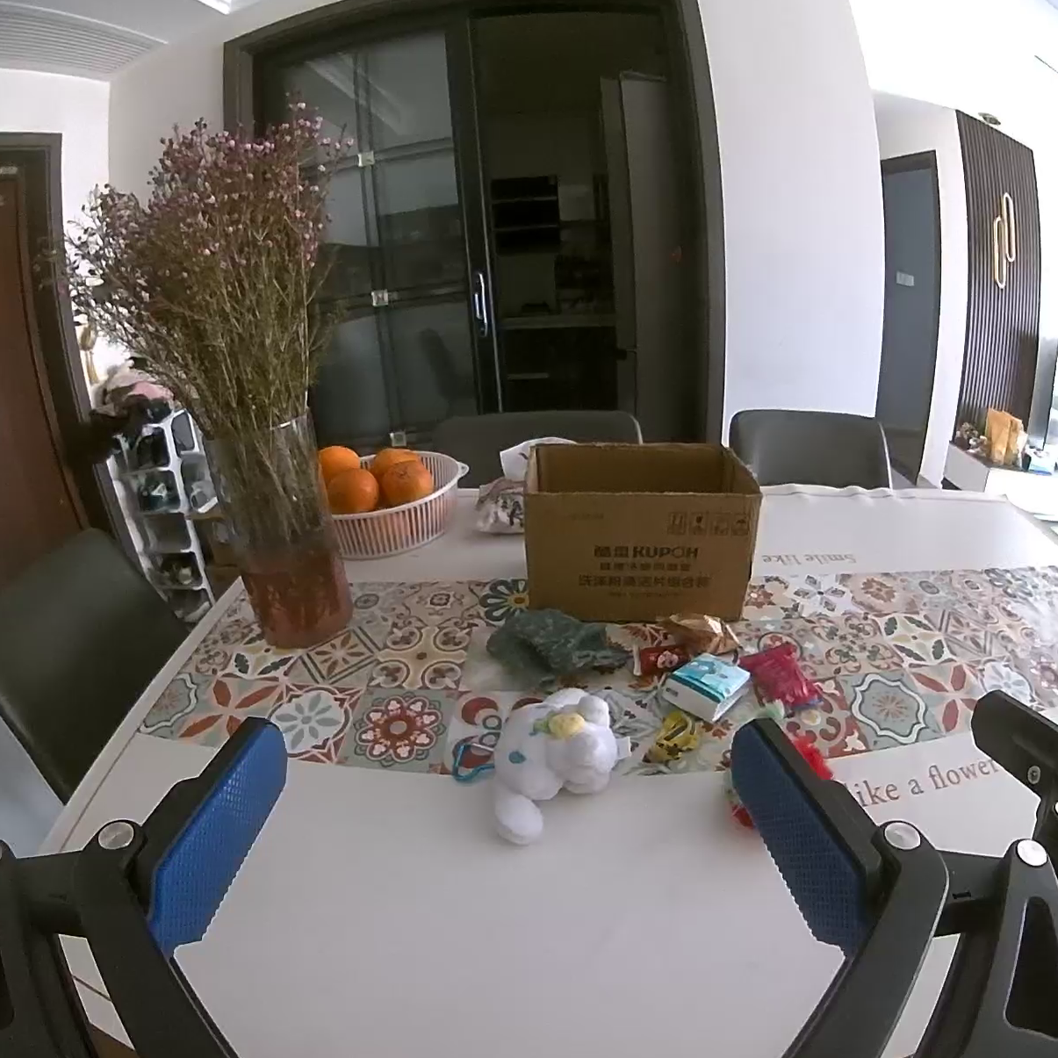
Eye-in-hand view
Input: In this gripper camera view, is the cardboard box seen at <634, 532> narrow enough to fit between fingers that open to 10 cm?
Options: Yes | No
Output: No
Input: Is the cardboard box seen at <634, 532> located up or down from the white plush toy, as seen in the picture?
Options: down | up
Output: up
